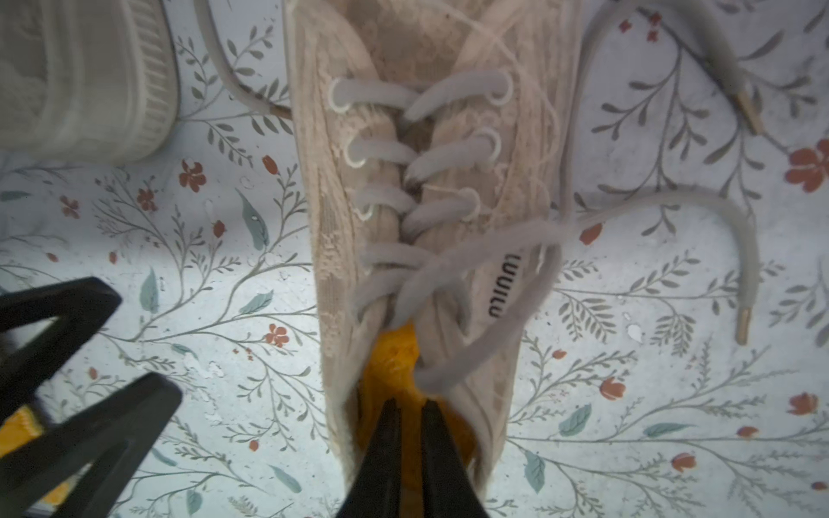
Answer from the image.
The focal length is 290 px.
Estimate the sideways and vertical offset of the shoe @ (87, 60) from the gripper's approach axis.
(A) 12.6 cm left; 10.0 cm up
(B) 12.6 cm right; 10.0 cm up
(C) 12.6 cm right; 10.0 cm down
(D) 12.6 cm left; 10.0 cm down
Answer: A
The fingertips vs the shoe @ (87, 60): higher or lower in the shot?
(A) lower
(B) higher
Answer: A
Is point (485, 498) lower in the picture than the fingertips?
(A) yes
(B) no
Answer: A
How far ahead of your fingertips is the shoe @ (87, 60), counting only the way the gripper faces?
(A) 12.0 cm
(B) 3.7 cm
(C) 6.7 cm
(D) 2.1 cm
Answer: C
